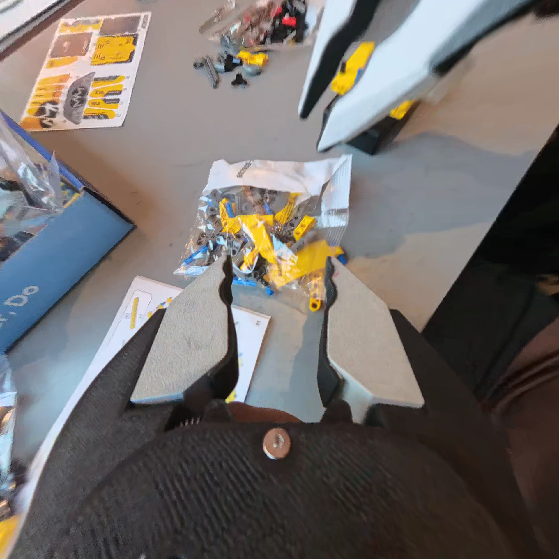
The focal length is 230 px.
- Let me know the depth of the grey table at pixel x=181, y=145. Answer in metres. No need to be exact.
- 0.24 metres
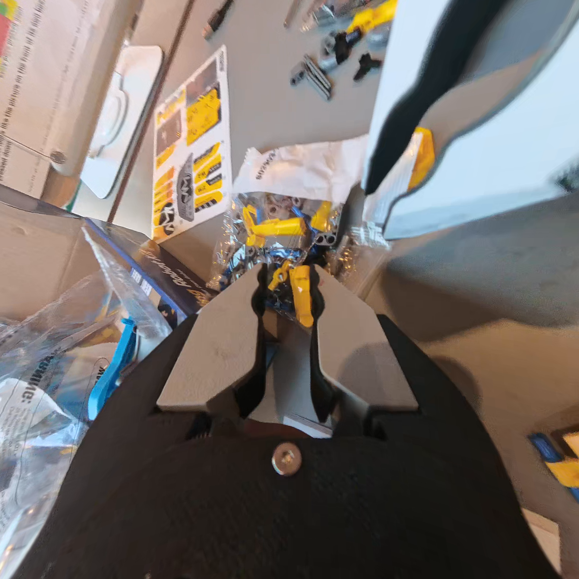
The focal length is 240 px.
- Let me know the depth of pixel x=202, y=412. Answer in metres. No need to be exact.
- 0.06 metres
